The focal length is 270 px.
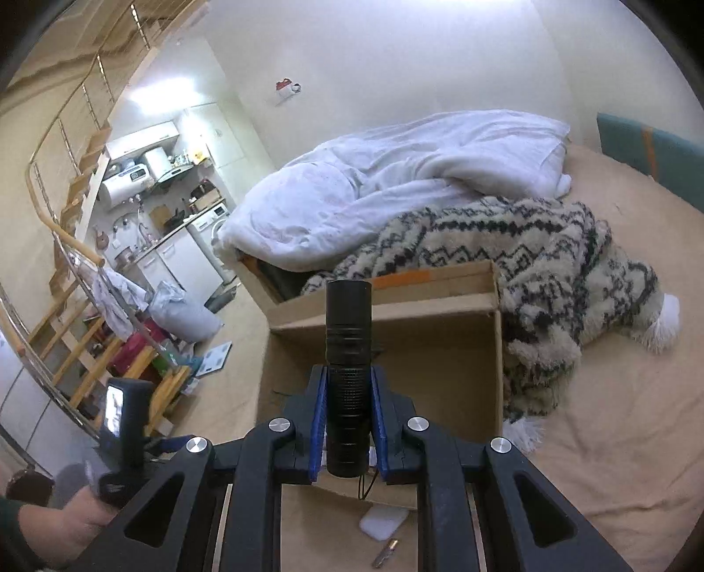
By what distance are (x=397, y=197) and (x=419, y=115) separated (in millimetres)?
1014

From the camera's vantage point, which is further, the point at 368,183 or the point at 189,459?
the point at 368,183

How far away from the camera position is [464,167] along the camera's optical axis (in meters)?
0.589

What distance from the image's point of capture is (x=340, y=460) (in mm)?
101

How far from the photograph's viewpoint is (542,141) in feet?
1.845

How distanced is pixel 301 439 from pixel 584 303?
1.196 feet

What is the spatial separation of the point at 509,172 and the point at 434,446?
0.700 metres

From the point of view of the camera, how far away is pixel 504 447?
6.1 centimetres

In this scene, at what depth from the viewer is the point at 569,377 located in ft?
0.741

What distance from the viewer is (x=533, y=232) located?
0.381 m

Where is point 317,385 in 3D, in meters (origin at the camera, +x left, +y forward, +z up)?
(0.014, 0.101, -0.032)

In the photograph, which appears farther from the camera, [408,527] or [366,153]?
[366,153]

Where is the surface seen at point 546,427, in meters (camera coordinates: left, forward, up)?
(-0.232, 0.238, -0.150)

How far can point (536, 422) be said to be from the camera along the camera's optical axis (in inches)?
9.82

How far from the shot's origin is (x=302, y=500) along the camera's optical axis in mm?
290

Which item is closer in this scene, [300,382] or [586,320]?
[586,320]

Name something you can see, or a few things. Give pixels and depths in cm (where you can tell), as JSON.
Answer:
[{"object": "patterned fleece blanket", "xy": [550, 273]}, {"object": "white duvet", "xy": [396, 185]}, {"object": "black flashlight", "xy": [348, 352], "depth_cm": 10.6}, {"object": "box", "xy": [440, 361]}, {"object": "small battery", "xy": [385, 552]}]

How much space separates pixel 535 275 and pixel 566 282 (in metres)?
0.047
